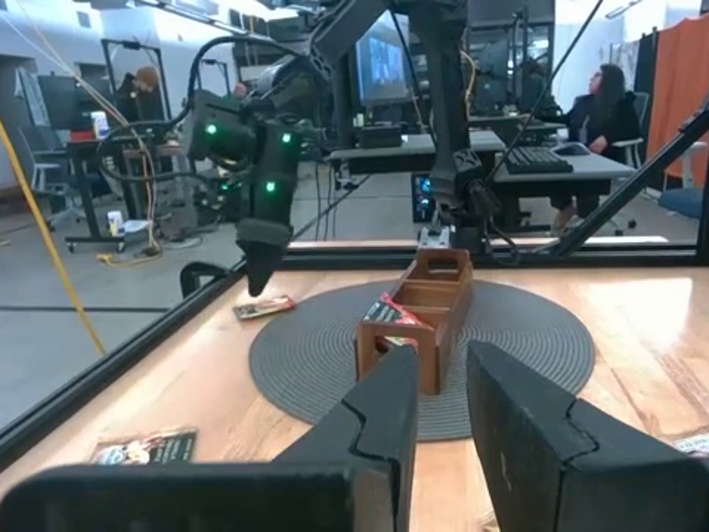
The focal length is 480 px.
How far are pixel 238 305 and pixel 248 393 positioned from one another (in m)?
0.23

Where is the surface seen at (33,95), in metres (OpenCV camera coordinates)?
(-2.494, -1.329, 3.922)

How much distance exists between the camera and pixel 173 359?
21.12 inches

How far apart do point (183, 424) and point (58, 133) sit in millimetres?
4424

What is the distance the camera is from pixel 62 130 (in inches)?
157.07

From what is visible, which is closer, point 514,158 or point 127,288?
point 514,158

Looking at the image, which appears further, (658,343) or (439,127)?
(439,127)

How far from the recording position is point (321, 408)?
423mm

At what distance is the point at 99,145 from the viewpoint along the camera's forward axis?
151.85 inches

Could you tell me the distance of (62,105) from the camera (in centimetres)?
384.5

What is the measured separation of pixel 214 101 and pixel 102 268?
3.86 meters

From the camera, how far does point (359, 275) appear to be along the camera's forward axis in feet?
2.46

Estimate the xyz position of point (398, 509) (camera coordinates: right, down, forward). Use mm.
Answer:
(6, 34, 66)

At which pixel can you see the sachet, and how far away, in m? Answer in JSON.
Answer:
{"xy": [266, 308], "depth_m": 0.647}

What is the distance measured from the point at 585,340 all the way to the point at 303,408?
30.0 cm

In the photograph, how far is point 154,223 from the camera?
181.07 inches

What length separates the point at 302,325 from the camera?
23.24 inches

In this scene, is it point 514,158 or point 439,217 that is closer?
point 439,217
